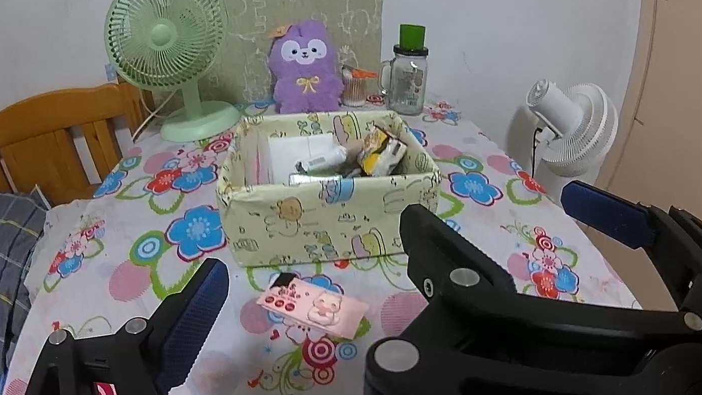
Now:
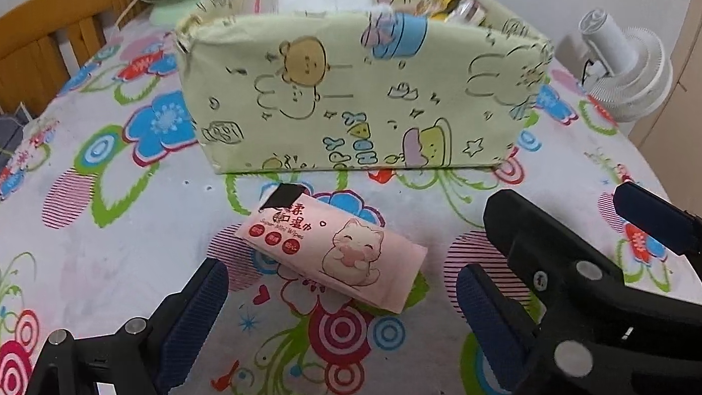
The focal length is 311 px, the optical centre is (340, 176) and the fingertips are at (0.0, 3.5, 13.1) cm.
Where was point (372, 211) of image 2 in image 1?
[336, 286]
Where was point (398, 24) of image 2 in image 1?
[338, 185]
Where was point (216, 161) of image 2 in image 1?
[241, 260]
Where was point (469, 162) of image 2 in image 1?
[398, 250]
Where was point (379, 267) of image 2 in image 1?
[339, 315]
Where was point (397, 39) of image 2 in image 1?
[338, 193]
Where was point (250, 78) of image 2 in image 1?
[261, 217]
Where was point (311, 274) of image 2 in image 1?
[302, 321]
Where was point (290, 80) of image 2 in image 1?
[283, 217]
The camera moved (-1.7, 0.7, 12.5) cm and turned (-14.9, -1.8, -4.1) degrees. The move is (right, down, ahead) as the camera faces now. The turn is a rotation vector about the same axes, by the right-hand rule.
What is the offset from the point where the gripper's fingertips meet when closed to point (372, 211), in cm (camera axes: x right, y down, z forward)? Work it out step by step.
Match in image 1: (336, 286)
Lens distortion: small
With the camera's turn undone = (336, 286) rotated by (14.9, 1.8, 4.1) degrees = (341, 201)
Disparity in x = 341 - 372 = -31 px
Pixels from centre = 341 - 340 = 1 px
Depth = (focal length × move right - pixels from centre × move ahead) / disparity = (311 × (-1.7) - 1 × 12.5) / (-31) = (-528.7 - 12.5) / (-31) = -541.2 / (-31) = 17.5 cm
Right of the camera = (x - centre x) × depth / focal length = (372 - 340) × 17.5 / 311 = 1.8 cm
Down from the camera = (y - centre y) × depth / focal length = (211 - 176) × 17.5 / 311 = 2.0 cm
Offset = (right, down, depth) - fingertips = (1.8, 2.0, 17.5) - (0.0, 3.5, 13.1) = (1.8, -1.5, 4.4) cm
Between the fingers? no
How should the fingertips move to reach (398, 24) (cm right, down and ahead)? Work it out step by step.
Match in image 1: (338, 185)
Lens distortion: too large to triangulate
Depth ≈ 11.9 cm
Right of the camera ≈ 2.5 cm
Down from the camera ≈ -6.5 cm
Offset = (right, down, depth) - fingertips = (2.5, -6.5, 11.9) - (0.0, 3.5, 13.1) = (2.5, -10.0, -1.2) cm
Between the fingers? no
